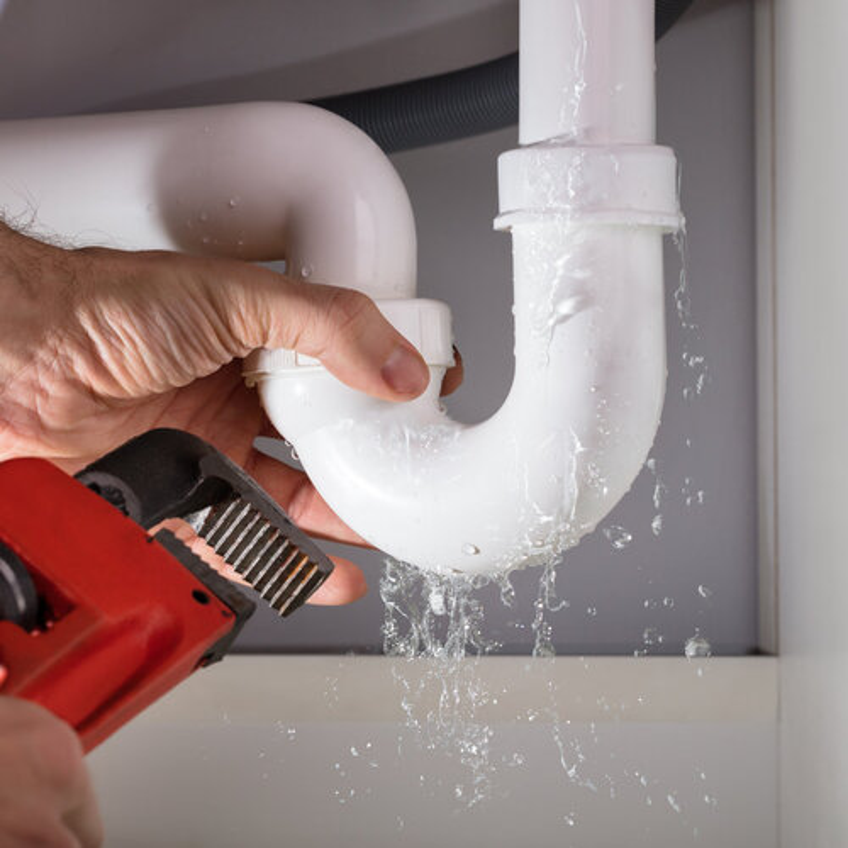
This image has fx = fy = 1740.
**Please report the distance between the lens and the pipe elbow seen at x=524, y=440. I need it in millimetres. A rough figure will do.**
494 millimeters

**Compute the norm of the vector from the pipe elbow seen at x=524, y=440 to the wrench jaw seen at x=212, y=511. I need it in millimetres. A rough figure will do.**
91 millimeters

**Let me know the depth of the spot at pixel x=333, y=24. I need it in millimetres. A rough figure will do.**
649 millimeters

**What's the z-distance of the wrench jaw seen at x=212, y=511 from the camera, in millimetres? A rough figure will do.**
469 millimeters

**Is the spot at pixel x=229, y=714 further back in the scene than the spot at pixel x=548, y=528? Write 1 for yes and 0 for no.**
1

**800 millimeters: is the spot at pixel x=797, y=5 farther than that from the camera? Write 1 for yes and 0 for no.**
0

